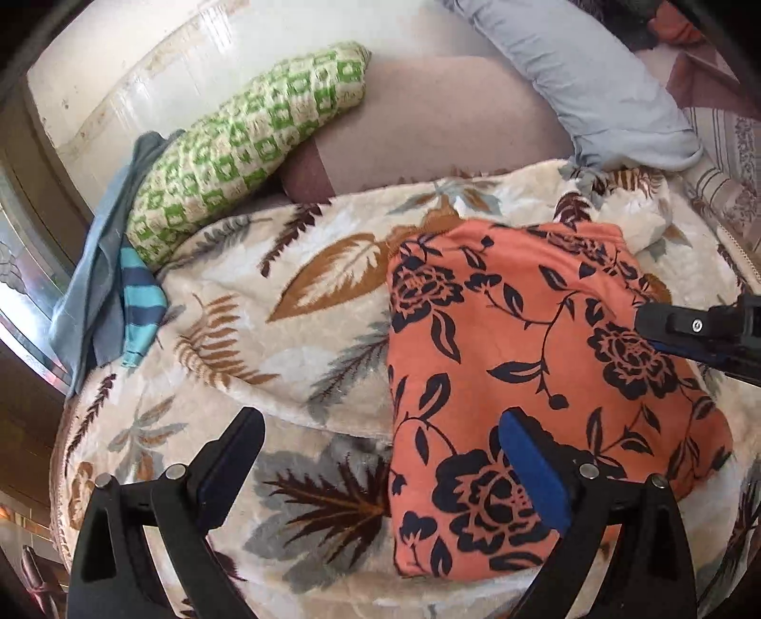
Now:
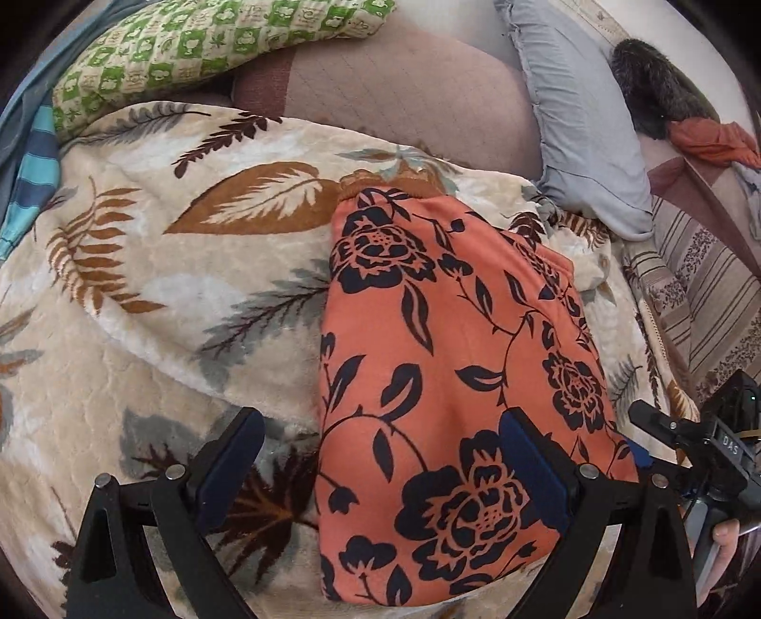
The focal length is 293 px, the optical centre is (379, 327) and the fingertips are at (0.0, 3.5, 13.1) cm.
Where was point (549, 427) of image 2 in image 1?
[599, 402]
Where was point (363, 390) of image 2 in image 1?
[408, 401]
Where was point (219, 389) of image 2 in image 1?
[322, 422]
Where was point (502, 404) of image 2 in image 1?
[541, 391]
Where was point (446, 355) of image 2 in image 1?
[477, 360]
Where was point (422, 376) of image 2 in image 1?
[450, 381]
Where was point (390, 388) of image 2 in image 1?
[425, 395]
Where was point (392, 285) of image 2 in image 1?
[423, 317]
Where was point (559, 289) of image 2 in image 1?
[607, 259]
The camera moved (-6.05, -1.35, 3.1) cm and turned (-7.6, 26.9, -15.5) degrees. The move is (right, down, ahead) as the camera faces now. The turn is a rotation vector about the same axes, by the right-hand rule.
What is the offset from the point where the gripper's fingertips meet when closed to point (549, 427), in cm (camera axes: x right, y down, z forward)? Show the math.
Same point in image 1: (599, 402)
Lens distortion: noticeable, but triangulation still works here
Corrected for the turn = (599, 402) rotated by (7.6, -26.9, 15.5) degrees = (412, 380)
Parallax in x = 412 - 549 = -137 px
Pixels from centre = 412 - 379 = 33 px
Depth = (focal length * move right - pixels from centre * move ahead) / parallax = (293 * (-6.05) - 33 * 3.1) / (-137) = (-1772.65 - 102.3) / (-137) = -1874.95 / (-137) = 13.7 cm
Right of the camera ~ 9.6 cm
Down from the camera ~ 5.5 cm
Offset = (right, down, depth) - fingertips = (9.6, 5.5, 13.7) - (0.0, 3.5, 13.1) = (9.6, 2.0, 0.6) cm
If I closed now, would that point be between the fingertips? no
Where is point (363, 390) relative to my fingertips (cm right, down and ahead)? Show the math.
Same point in image 1: (408, 401)
Lens distortion: small
Corrected for the turn = (408, 401) rotated by (7.6, -26.9, 15.5) degrees = (250, 351)
Parallax in x = 250 - 363 = -113 px
Pixels from centre = 250 - 379 = -129 px
Depth = (focal length * move right - pixels from centre * move ahead) / parallax = (293 * (-6.05) - (-129) * 3.1) / (-113) = (-1772.65 - (-399.9)) / (-113) = -1372.75 / (-113) = 12.1 cm
Right of the camera = (x - centre x) * depth / focal length = (363 - 379) * 12.1 / 293 = -0.7 cm
Down from the camera = (y - centre y) * depth / focal length = (390 - 327) * 12.1 / 293 = 2.6 cm
Offset = (right, down, depth) - fingertips = (-0.7, 2.6, 12.1) - (0.0, 3.5, 13.1) = (-0.7, -0.9, -1.0) cm
If I closed now, would that point be between the fingertips? maybe
